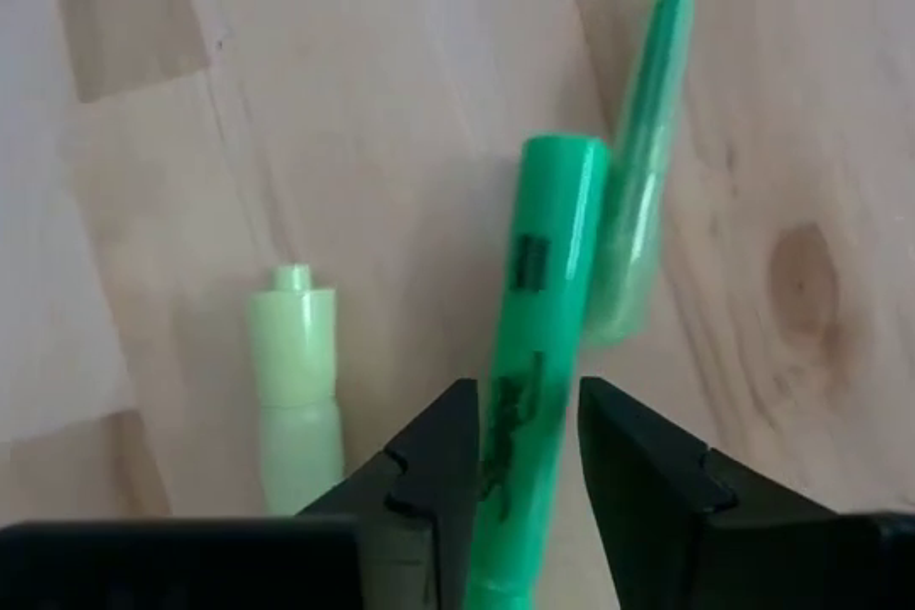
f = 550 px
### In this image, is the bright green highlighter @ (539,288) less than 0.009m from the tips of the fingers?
no

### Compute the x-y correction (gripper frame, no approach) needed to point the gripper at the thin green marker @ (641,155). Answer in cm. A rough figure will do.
2cm to the right and 4cm up

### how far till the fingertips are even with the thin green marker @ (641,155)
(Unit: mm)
24mm

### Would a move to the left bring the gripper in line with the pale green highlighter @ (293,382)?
yes

